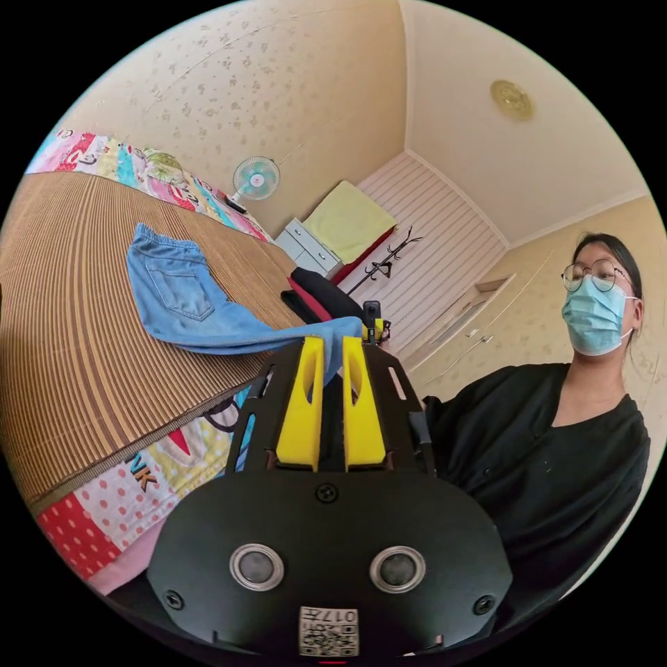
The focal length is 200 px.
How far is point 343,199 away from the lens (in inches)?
89.49

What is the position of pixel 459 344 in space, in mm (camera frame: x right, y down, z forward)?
(1198, 48, 1679)

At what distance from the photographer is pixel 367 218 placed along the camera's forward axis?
2296 mm

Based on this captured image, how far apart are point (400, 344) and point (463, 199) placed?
2606 millimetres

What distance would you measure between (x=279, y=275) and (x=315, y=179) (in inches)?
72.59

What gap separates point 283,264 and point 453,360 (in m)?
1.600

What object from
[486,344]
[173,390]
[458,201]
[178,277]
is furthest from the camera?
[458,201]

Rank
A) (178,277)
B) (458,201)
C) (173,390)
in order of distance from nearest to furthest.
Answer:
(173,390) → (178,277) → (458,201)

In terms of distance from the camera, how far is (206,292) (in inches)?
16.87

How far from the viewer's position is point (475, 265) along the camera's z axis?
2.408 meters

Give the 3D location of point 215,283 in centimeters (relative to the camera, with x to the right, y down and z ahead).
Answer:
(-33.1, -15.4, 46.4)

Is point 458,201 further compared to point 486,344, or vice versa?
point 458,201

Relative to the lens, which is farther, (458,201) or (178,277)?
(458,201)

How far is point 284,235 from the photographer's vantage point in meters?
2.363

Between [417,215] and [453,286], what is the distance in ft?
3.909

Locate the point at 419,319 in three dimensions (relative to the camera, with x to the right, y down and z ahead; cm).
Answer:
(125.9, -31.4, 279.7)

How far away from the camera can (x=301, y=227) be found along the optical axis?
7.636 ft

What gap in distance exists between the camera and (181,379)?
24.9 cm

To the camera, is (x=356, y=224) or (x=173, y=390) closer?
(x=173, y=390)

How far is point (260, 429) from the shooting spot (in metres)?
0.068

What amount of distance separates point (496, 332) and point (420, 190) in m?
2.473

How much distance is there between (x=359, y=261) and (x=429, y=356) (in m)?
1.655

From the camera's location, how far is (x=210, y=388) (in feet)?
0.933
